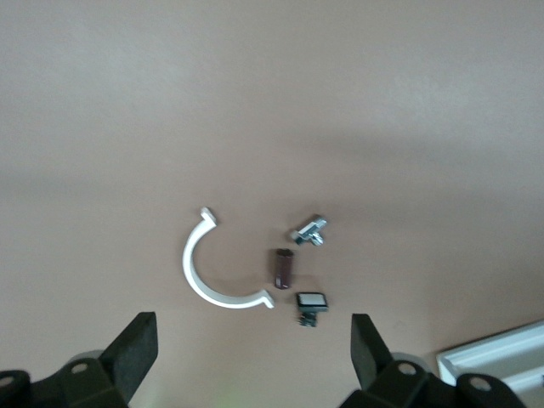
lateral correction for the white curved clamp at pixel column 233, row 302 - Left.
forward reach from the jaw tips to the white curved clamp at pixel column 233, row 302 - 38 cm.
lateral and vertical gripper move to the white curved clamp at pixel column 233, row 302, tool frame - Left by 6 cm, then down by 13 cm.
